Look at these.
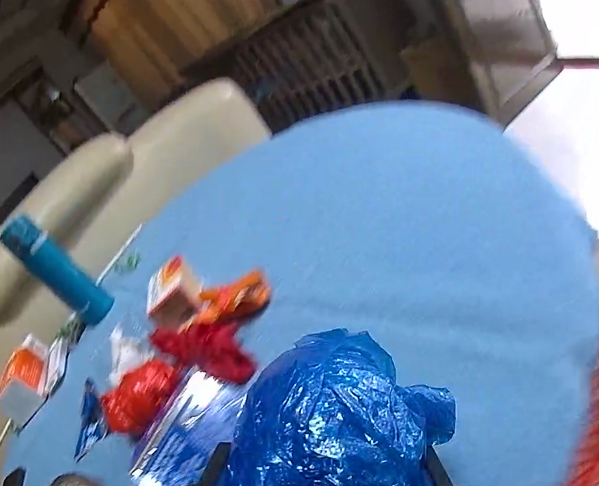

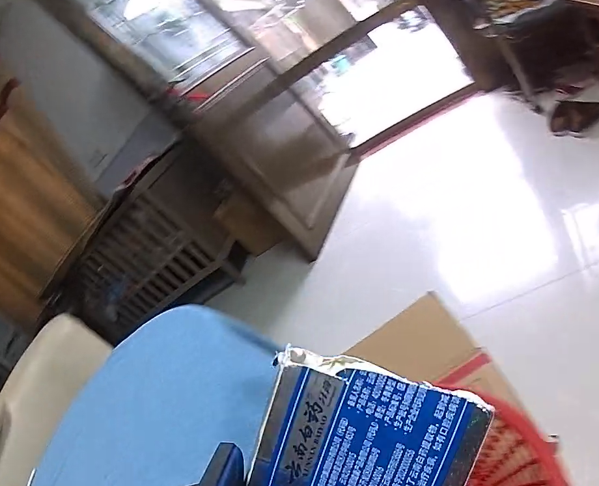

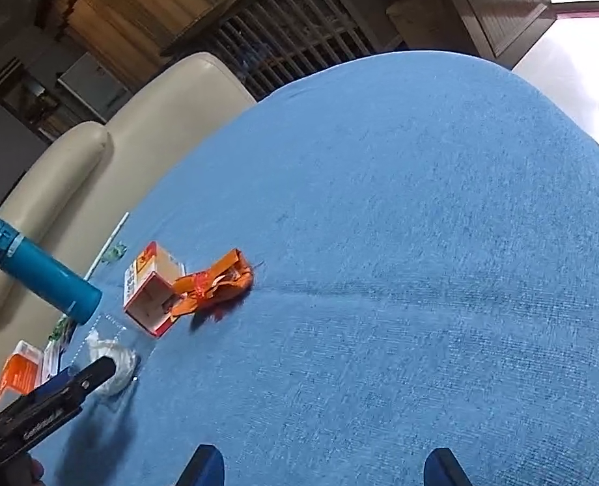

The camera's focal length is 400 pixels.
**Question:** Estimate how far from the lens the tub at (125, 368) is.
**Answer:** 33.1 cm

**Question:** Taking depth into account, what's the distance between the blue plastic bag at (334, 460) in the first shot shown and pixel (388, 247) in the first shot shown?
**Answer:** 26.0 cm

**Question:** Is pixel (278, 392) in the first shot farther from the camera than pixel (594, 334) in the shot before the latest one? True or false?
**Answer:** false

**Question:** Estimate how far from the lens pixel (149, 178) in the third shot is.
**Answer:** 88.1 cm

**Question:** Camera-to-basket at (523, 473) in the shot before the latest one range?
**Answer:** 18.1 cm

